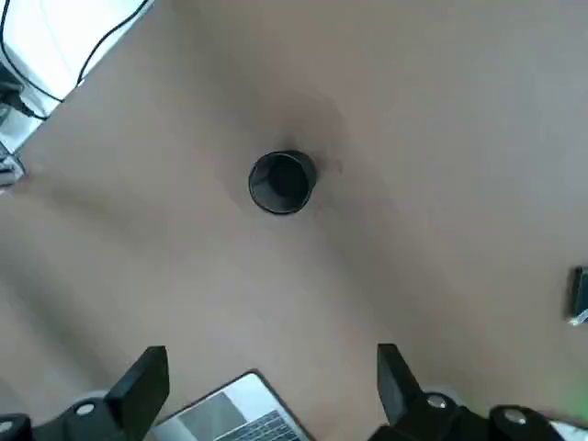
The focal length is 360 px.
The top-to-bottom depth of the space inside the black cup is 0.08 m.
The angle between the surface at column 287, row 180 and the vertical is 88°.
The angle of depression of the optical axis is 72°.
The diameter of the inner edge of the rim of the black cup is 0.08 m.
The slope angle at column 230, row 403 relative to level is 1°.
